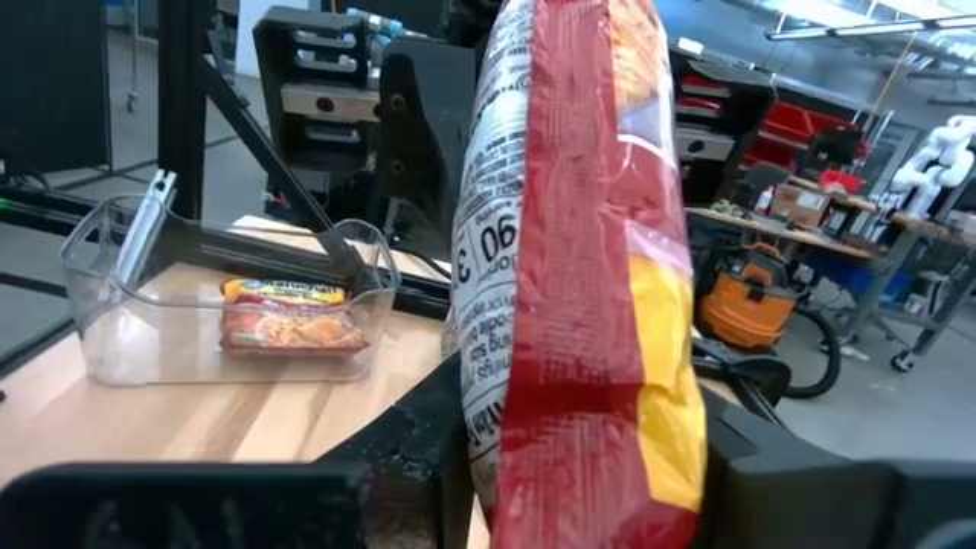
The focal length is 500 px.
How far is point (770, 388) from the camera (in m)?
0.65
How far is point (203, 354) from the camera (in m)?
0.40
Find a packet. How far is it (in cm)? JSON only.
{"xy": [296, 325], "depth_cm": 40.8}
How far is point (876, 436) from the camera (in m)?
2.35
